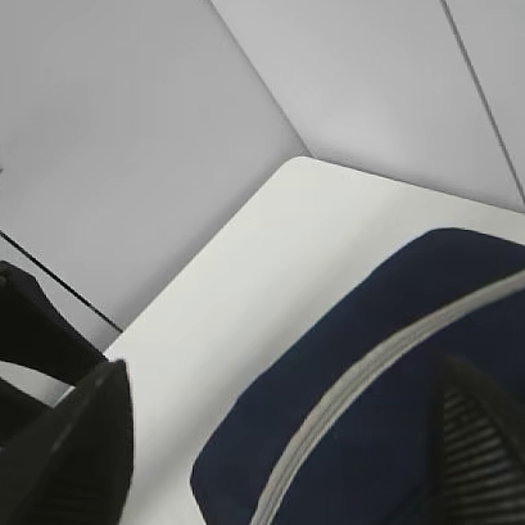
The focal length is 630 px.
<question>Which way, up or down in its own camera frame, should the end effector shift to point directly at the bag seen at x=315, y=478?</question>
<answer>Down.</answer>
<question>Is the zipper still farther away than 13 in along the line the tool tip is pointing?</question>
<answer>No.</answer>
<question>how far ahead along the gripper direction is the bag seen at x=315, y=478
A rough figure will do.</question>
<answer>5 in.</answer>
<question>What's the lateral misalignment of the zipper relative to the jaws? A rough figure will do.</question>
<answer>Right by 2 in.</answer>
